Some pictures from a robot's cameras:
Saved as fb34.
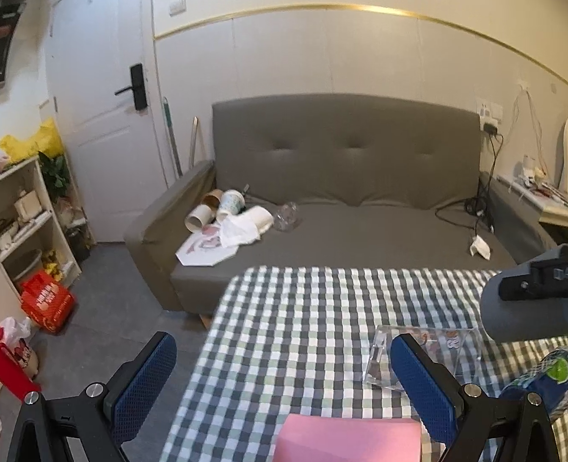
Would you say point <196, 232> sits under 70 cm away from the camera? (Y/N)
N
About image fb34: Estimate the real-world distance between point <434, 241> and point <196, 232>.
83.1 cm
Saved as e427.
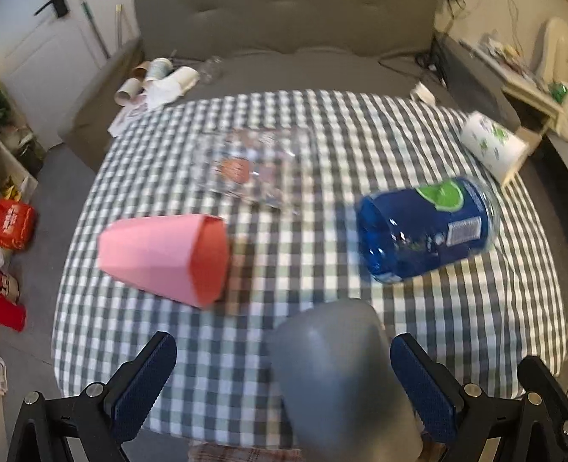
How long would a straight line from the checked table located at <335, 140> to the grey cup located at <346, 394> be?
24.9 cm
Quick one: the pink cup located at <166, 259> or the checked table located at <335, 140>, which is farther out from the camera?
the checked table
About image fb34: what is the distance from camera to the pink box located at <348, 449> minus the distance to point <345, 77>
-82.7 cm
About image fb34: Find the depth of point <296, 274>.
35.9 cm
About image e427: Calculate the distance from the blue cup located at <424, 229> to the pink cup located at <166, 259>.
16.4 cm
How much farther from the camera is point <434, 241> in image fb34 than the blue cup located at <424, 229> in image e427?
62.4 cm
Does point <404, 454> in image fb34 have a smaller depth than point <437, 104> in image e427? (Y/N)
Y
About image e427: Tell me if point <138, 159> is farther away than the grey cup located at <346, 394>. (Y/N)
Y
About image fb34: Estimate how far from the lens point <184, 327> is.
91.9 cm
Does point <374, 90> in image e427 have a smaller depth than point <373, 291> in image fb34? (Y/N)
N
